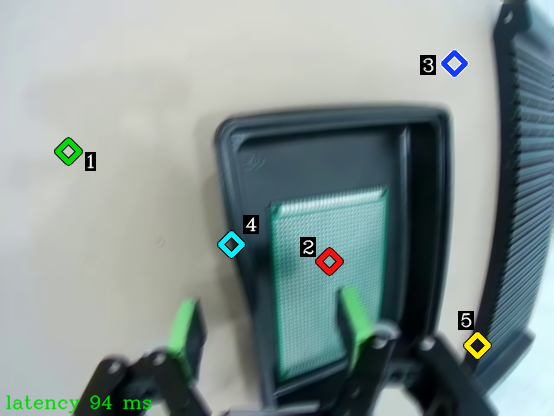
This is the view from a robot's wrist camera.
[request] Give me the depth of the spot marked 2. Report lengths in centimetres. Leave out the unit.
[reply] 17.9
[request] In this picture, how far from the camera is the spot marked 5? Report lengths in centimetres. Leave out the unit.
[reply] 29.5
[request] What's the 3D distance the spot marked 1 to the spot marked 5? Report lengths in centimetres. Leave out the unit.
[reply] 42.1
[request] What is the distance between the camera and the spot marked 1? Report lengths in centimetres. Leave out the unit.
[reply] 11.2
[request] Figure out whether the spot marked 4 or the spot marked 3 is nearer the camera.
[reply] spot marked 4
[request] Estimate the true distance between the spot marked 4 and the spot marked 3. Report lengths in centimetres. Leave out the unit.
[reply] 21.6
